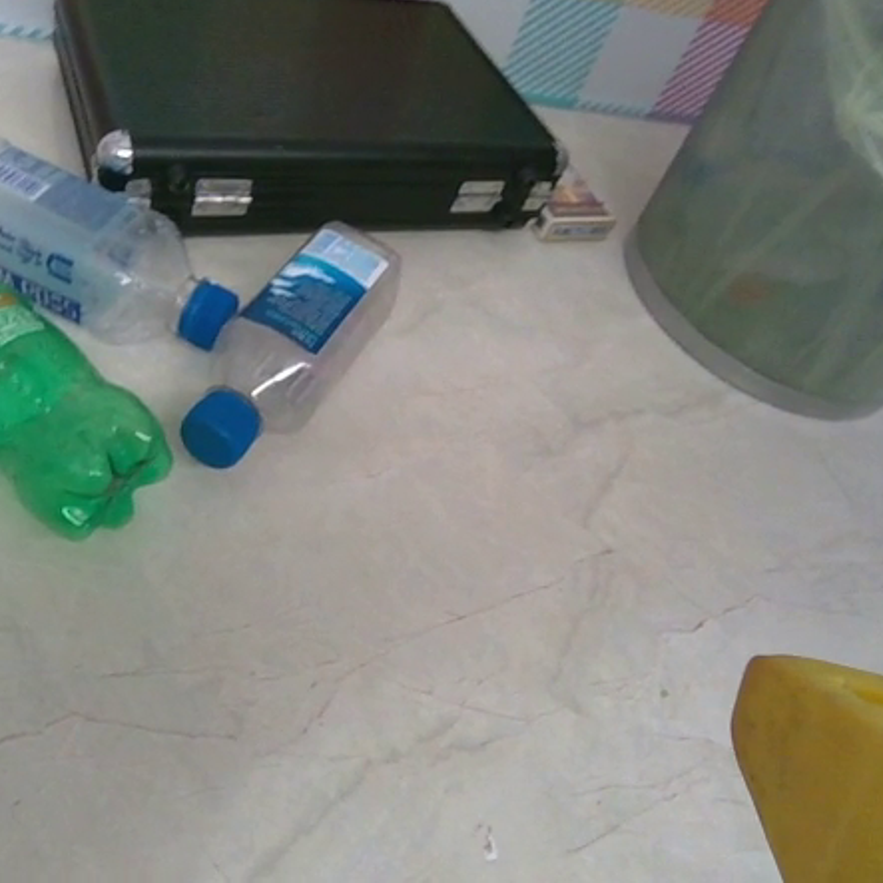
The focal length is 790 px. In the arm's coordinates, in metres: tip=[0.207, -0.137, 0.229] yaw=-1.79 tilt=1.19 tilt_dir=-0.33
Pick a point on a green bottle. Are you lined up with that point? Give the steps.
Green bottle: pixel (18, 401)
Going straight down, the gripper lands: below the image
Offset right in the image ≈ -0.082 m
Offset up in the image ≈ 0.166 m
Image right, in the arm's axes = (cos(yaw), sin(yaw)) = (cos(-1.79), sin(-1.79)) = (-0.217, -0.976)
Image up, in the arm's axes = (-sin(yaw), cos(yaw)) = (0.976, -0.217)
Move = offset right × image right + offset up × image up = -0.082 × (-0.217, -0.976) + 0.166 × (0.976, -0.217) = (0.180, 0.044) m
Target = tip + move = (0.207, -0.137) + (0.180, 0.044) = (0.387, -0.093) m
Distance to move = √(0.180² + 0.044²) = 0.185 m
Lined up (within 0.02 m)? 0.185 ≥ 0.02, so no
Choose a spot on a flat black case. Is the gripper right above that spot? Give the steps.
Flat black case: pixel (305, 106)
Going straight down, the gripper lands: below the image
Offset right in the image ≈ 0.021 m
Offset up in the image ≈ 0.400 m
Image right, in the arm's axes = (cos(yaw), sin(yaw)) = (cos(-1.79), sin(-1.79)) = (-0.217, -0.976)
Image up, in the arm's axes = (-sin(yaw), cos(yaw)) = (0.976, -0.217)
Move = offset right × image right + offset up × image up = 0.021 × (-0.217, -0.976) + 0.400 × (0.976, -0.217) = (0.386, -0.107) m
Target = tip + move = (0.207, -0.137) + (0.386, -0.107) = (0.593, -0.244) m
Distance to move = √(0.386² + (-0.107)²) = 0.401 m
Lined up (within 0.02 m)? 0.401 ≥ 0.02, so no
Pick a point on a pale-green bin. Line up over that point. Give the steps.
Pale-green bin: pixel (818, 208)
Going straight down, the gripper lands: below the image
Offset right in the image ≈ 0.287 m
Offset up in the image ≈ 0.314 m
Image right, in the arm's axes = (cos(yaw), sin(yaw)) = (cos(-1.79), sin(-1.79)) = (-0.217, -0.976)
Image up, in the arm's axes = (-sin(yaw), cos(yaw)) = (0.976, -0.217)
Move = offset right × image right + offset up × image up = 0.287 × (-0.217, -0.976) + 0.314 × (0.976, -0.217) = (0.244, -0.348) m
Target = tip + move = (0.207, -0.137) + (0.244, -0.348) = (0.451, -0.485) m
Distance to move = √(0.244² + (-0.348)²) = 0.425 m
Lined up before the move (within 0.02 m)? 0.425 ≥ 0.02, so no
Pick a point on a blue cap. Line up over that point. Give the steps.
Blue cap: pixel (222, 429)
Going straight down, the gripper lands: below the image
Offset right in the image ≈ -0.002 m
Offset up in the image ≈ 0.176 m
Image right, in the arm's axes = (cos(yaw), sin(yaw)) = (cos(-1.79), sin(-1.79)) = (-0.217, -0.976)
Image up, in the arm's axes = (-sin(yaw), cos(yaw)) = (0.976, -0.217)
Move = offset right × image right + offset up × image up = -0.002 × (-0.217, -0.976) + 0.176 × (0.976, -0.217) = (0.172, -0.036) m
Target = tip + move = (0.207, -0.137) + (0.172, -0.036) = (0.379, -0.173) m
Distance to move = √(0.172² + (-0.036)²) = 0.176 m
Lined up before the move (within 0.02 m)? 0.176 ≥ 0.02, so no
